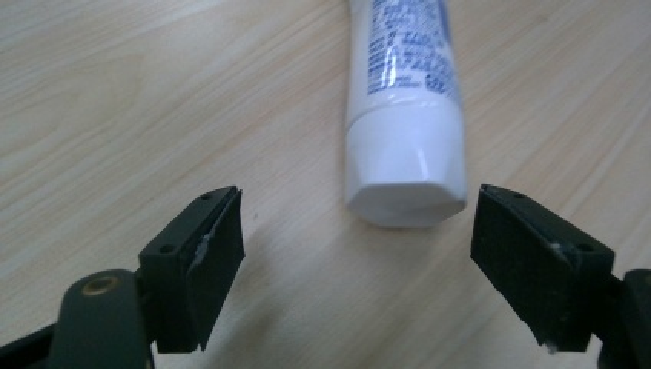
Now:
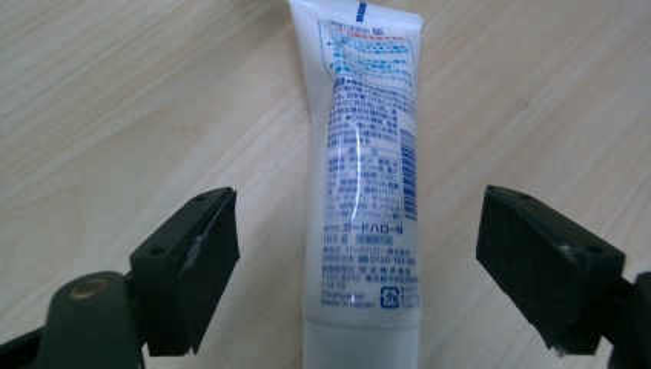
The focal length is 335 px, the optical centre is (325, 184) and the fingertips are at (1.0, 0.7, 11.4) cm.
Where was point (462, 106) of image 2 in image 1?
[486, 18]
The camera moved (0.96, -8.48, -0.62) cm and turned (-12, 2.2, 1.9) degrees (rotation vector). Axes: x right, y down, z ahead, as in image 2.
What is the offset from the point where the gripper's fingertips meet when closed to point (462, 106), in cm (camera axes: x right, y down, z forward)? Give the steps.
Same point in image 1: (486, 18)
Lens distortion: small
With the camera's turn undone = (486, 18) rotated by (12, -2.2, -1.9) degrees = (484, -83)
Disparity in y = -83 - 106 = -189 px
Pixels from centre = -83 - 184 = -267 px
Depth = (focal length * move down - pixels from centre * move ahead) / disparity = (335 * (-8.48) - (-267) * (-0.62)) / (-189) = (-2840.8 - 165.54) / (-189) = -3006.34 / (-189) = 15.9 cm
Right of the camera = (x - centre x) * depth / focal length = (462 - 325) * 15.9 / 335 = 6.5 cm
Down from the camera = (y - centre y) * depth / focal length = (106 - 184) * 15.9 / 335 = -3.7 cm
Offset = (right, down, depth) - fingertips = (6.5, -3.7, 15.9) - (1.0, 0.7, 11.4) = (5.5, -4.4, 4.5) cm
Between the fingers? no
